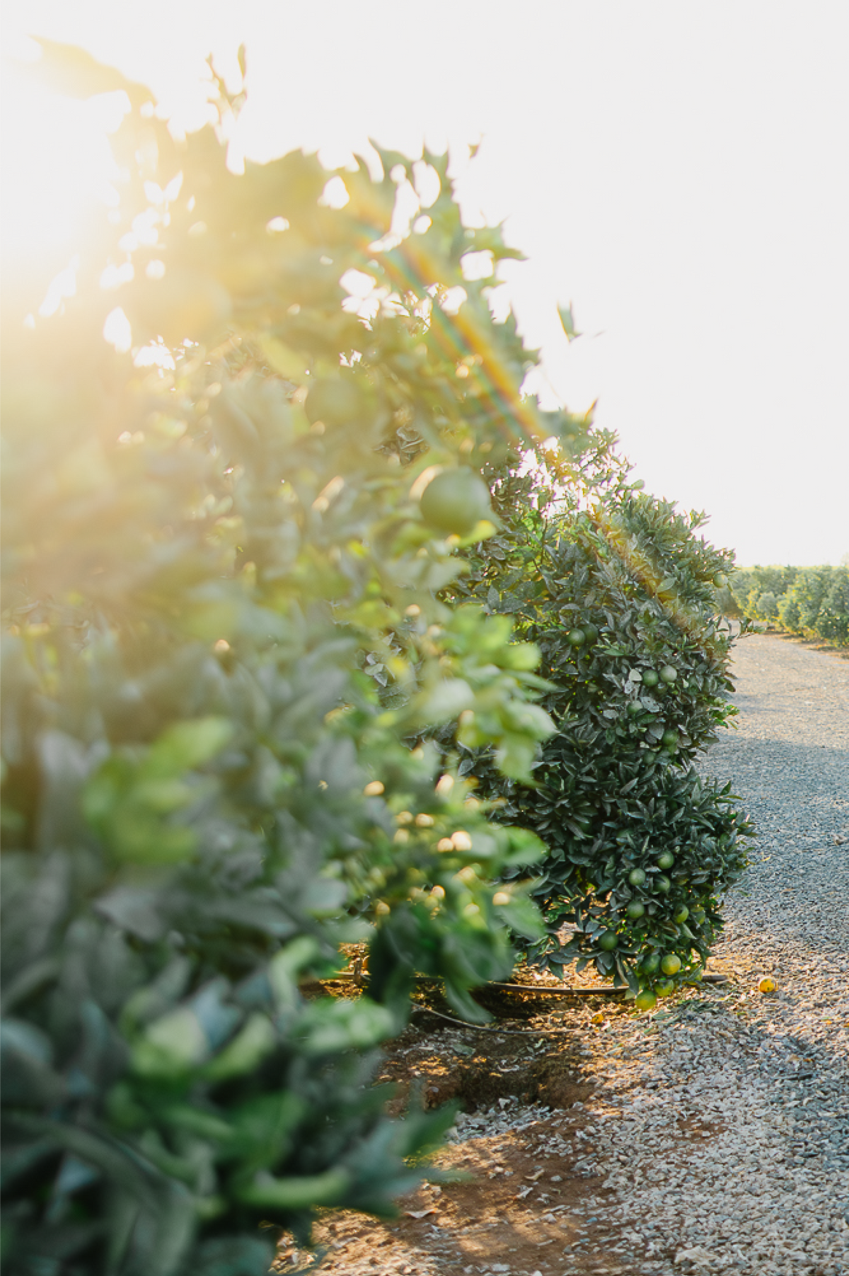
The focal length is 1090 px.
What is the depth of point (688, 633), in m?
3.944
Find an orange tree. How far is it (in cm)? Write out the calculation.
Pixel: (615, 719)
Edges: (599, 439), (649, 1005)
Apparent size = √((649 - 599)² + (1005 - 439)²) = 568 px
Actual size ≈ 205.0 cm
Depth = focal length · actual size / apparent size = 1090 · 205.0 / 568 = 393.4 cm
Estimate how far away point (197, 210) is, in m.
1.549
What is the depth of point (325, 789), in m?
1.594
